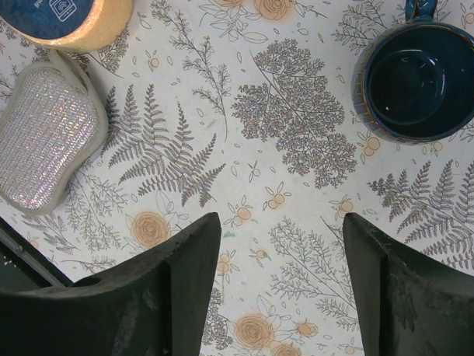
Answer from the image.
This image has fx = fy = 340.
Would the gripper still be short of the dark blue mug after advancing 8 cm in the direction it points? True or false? True.
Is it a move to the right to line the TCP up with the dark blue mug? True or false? True.
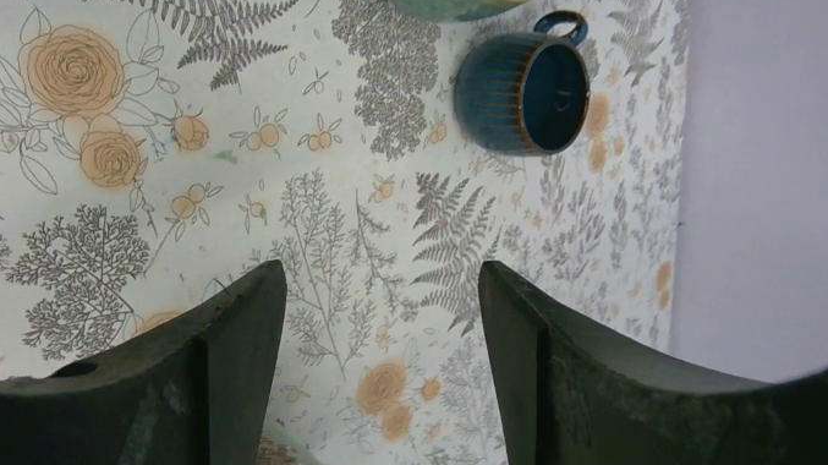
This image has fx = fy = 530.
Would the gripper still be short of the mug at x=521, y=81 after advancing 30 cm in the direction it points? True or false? False.
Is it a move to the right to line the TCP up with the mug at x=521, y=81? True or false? True.
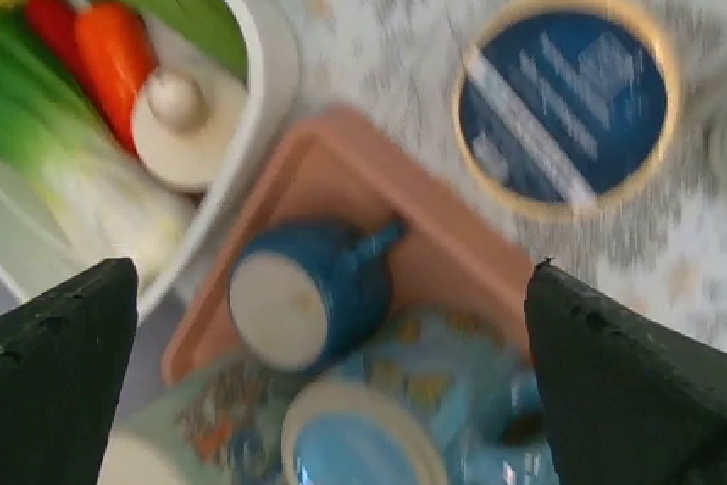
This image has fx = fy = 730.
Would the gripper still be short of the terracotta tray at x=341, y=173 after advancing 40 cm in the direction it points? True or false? False.
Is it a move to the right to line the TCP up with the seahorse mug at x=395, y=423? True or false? True.
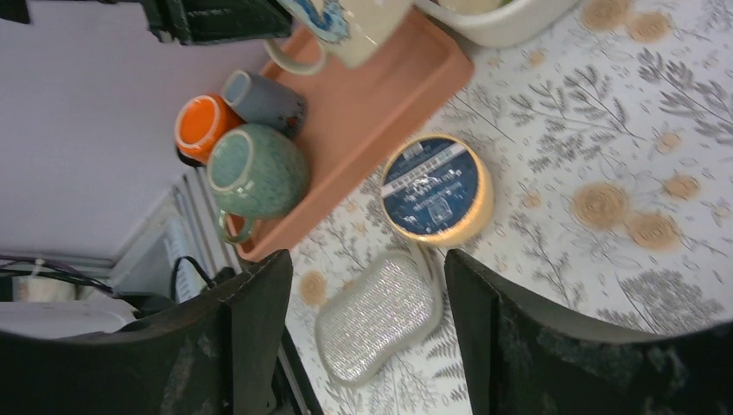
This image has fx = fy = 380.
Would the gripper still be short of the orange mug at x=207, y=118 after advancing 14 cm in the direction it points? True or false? True.
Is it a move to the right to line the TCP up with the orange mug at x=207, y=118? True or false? False.
